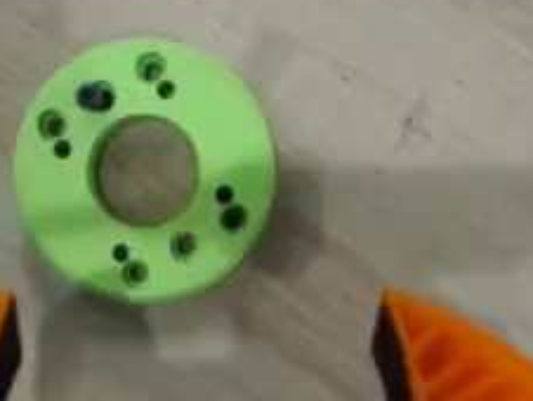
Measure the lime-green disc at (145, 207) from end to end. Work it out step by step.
Real span ≈ 8.7 cm
Endpoints: (145, 41), (145, 303)
Apparent span = 303 - 41 = 262 px
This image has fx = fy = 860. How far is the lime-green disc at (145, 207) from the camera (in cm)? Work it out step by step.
Distance from the camera = focal length * real span / apparent span = 860 * 8.7 / 262 = 28.6 cm
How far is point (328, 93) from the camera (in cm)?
30.4
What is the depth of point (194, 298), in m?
0.31
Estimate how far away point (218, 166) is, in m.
0.29
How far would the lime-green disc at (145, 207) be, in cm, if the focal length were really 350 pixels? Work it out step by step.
Distance from the camera = focal length * real span / apparent span = 350 * 8.7 / 262 = 11.6 cm
